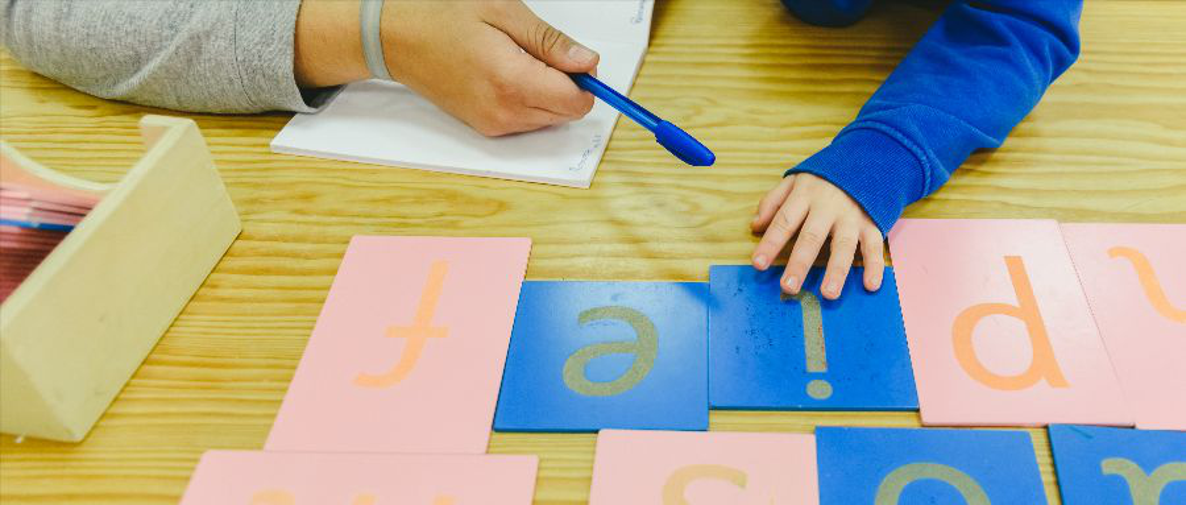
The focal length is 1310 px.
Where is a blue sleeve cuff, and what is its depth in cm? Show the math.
Position in the image: (870, 172)
Edge pixels: (821, 150), (921, 195)
Apparent size = sqrt((921 - 821)**2 + (195 - 150)**2) = 110 px
Real size ~ 7.1 cm
Distance from the camera = focal length * real size / apparent size = 1310 * 7.1 / 110 = 84.6 cm
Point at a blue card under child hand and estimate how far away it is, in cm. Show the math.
Position in the image: (605, 357)
Edge pixels: (505, 371), (705, 347)
Apparent size = sqrt((705 - 505)**2 + (371 - 347)**2) = 201 px
Real size ~ 11.7 cm
Distance from the camera = focal length * real size / apparent size = 1310 * 11.7 / 201 = 76.3 cm
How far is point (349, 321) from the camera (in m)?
0.79
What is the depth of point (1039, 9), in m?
0.93
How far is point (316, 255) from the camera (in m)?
0.83
